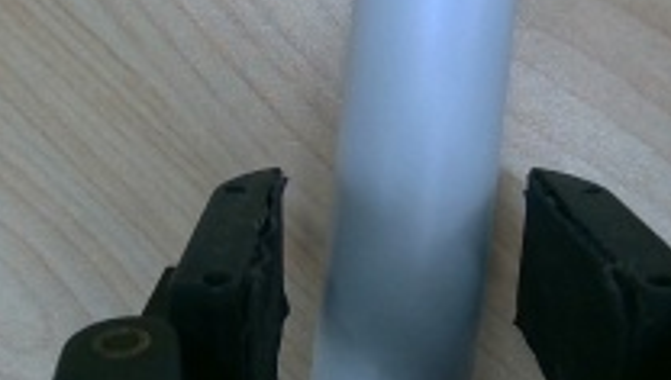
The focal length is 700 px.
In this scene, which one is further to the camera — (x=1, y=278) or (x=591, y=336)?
(x=1, y=278)

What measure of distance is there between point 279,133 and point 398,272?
0.04 meters

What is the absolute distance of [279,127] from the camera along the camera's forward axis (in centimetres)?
12.1

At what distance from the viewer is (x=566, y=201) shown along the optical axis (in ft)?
0.28

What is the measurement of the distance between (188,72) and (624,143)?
75 mm

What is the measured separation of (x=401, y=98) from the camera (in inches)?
3.95

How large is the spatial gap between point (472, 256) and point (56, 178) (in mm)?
77

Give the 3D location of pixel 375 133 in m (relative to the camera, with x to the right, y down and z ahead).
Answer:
(0.006, -0.008, 0.102)

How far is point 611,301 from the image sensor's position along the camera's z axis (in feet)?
0.23

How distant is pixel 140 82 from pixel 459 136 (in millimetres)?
58

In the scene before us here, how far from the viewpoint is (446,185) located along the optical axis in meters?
0.10

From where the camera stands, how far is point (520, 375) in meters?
0.12

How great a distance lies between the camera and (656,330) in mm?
68

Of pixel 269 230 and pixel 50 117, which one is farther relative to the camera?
pixel 50 117

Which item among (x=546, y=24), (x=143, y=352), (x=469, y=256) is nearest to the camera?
(x=143, y=352)

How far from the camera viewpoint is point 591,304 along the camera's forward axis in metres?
0.08

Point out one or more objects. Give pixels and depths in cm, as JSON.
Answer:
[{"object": "electric toothbrush", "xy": [420, 181], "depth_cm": 10.0}]

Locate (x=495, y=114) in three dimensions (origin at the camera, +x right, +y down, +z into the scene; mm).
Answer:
(24, -11, 103)
